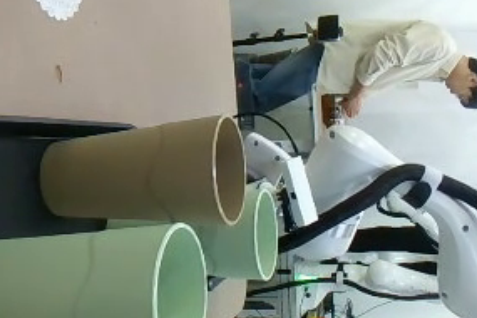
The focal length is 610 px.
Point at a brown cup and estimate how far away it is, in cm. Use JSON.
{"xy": [179, 169], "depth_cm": 42.4}
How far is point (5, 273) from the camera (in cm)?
35.5
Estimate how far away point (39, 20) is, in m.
0.495
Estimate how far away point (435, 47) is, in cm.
231.0
